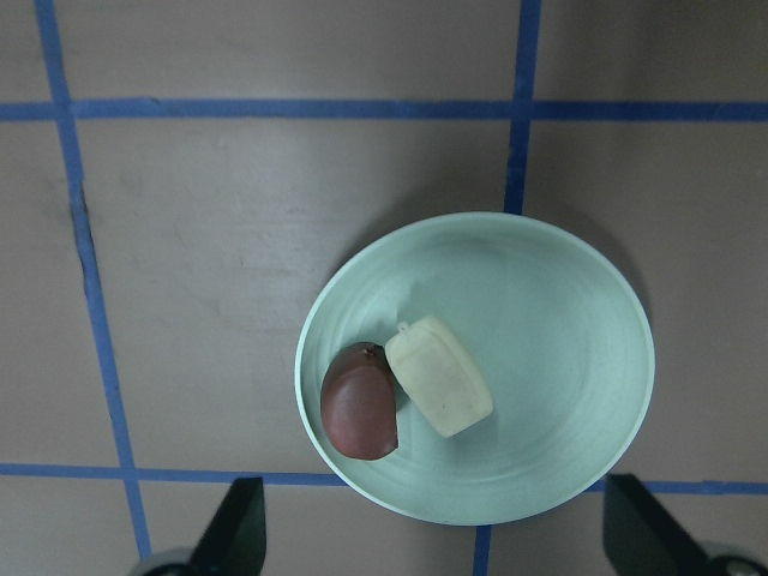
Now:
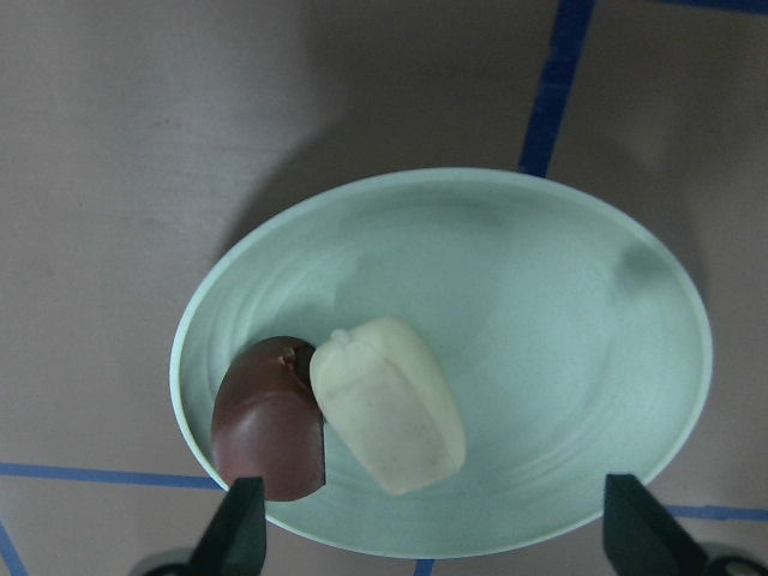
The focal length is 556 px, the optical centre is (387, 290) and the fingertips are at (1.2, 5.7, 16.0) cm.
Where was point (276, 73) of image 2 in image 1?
[357, 176]
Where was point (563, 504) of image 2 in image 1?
[578, 469]
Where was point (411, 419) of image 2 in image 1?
[452, 374]
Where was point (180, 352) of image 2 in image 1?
[302, 347]
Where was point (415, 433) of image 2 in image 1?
[456, 385]
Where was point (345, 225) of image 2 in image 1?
[401, 261]
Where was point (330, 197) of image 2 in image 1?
[392, 236]
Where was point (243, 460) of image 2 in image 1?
[343, 417]
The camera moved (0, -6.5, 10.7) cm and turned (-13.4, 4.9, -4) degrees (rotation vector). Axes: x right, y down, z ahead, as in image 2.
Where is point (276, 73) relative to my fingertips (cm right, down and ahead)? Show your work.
Match in image 1: (357, 176)
Lens distortion: small
Corrected for the turn = (357, 176) rotated by (13.4, -4.9, 4) degrees = (318, 26)
Shift in y = 26 − 73 = -47 px
Pixels from centre = 26 − 290 = -264 px
Depth = (focal length × move down − pixels from centre × move ahead) / shift = (556 × (-6.5) − (-264) × 10.7) / (-47) = (-3614 − (-2824.8)) / (-47) = -789.2 / (-47) = 16.8 cm
Right of the camera = (x − centre x) × depth / focal length = (276 − 387) × 16.8 / 556 = -3.4 cm
Down from the camera = (y − centre y) × depth / focal length = (73 − 290) × 16.8 / 556 = -6.6 cm
Offset = (right, down, depth) − fingertips = (-3.4, -6.6, 16.8) − (1.2, 5.7, 16.0) = (-4.6, -12.3, 0.8) cm
Between the fingers? no
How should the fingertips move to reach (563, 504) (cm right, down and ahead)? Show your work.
Match in image 1: (578, 469)
Lens distortion: small
Corrected for the turn = (578, 469) rotated by (13.4, -4.9, 4) degrees = (511, 341)
Shift in y = 341 − 504 = -163 px
Pixels from centre = 341 − 290 = 51 px
Depth = (focal length × move down − pixels from centre × move ahead) / shift = (556 × (-6.5) − 51 × 10.7) / (-163) = (-3614 − 545.7) / (-163) = -4159.7 / (-163) = 25.5 cm
Right of the camera = (x − centre x) × depth / focal length = (563 − 387) × 25.5 / 556 = 8.1 cm
Down from the camera = (y − centre y) × depth / focal length = (504 − 290) × 25.5 / 556 = 9.8 cm
Offset = (right, down, depth) − fingertips = (8.1, 9.8, 25.5) − (1.2, 5.7, 16.0) = (6.9, 4.1, 9.5) cm
Between the fingers? no
